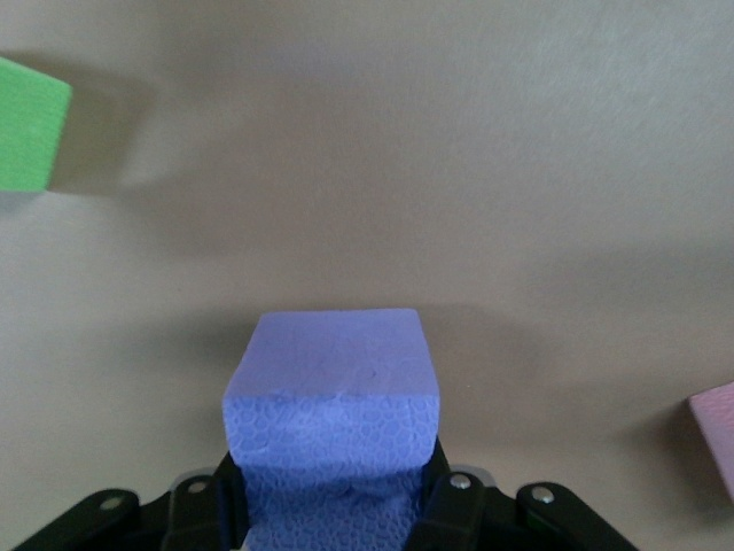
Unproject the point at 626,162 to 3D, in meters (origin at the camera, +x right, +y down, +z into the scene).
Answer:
(0.116, -0.052, 0.199)

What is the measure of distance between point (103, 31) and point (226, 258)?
0.13 metres

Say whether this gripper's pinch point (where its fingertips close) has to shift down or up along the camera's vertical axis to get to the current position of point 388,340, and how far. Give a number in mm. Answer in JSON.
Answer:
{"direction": "up", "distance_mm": 40}

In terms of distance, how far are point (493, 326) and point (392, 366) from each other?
0.360 ft

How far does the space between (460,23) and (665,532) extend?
10.58 inches

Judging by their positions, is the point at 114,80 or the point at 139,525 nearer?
the point at 139,525

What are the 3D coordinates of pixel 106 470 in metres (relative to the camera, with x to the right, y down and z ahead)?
(-0.161, 0.118, 0.268)

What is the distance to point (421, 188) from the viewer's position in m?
0.21

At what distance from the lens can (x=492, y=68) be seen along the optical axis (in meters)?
0.20

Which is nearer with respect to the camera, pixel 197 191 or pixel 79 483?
pixel 197 191

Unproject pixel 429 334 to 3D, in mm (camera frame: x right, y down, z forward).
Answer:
(30, 29, 226)

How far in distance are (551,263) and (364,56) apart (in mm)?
131

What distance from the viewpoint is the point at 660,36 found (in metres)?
0.19

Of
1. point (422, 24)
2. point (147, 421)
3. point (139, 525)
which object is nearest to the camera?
point (139, 525)

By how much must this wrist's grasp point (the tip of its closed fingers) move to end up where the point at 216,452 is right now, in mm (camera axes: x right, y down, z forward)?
(-77, 41, 90)

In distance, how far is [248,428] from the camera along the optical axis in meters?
0.11

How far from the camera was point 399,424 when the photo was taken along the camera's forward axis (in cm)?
11.3

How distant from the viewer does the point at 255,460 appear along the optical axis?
4.56 inches

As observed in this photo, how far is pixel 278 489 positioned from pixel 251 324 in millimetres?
130

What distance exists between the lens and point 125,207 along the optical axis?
9.33 inches

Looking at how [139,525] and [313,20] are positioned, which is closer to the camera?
[139,525]

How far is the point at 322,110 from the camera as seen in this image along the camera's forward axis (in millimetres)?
213

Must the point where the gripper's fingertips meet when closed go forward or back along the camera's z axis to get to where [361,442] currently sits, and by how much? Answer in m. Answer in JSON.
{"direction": "back", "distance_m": 0.050}

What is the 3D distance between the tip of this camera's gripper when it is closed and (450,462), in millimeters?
97

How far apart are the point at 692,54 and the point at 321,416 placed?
212mm

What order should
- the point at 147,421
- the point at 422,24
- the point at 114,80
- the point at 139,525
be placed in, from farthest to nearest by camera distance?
the point at 147,421, the point at 114,80, the point at 422,24, the point at 139,525

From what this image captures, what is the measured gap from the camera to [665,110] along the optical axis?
0.632ft
